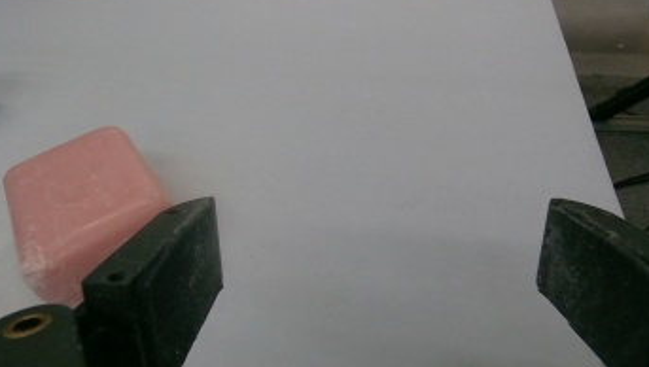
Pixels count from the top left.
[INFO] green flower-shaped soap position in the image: Can't see any green flower-shaped soap.
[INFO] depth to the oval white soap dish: Not in the image.
[INFO] can see the soap: Yep.
